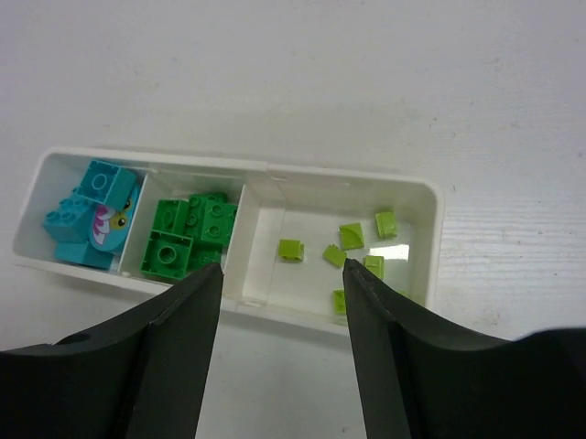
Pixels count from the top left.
Is the tool tip closer to the white tray at pixel 302,203 or the cyan lego at pixel 106,185?
=> white tray
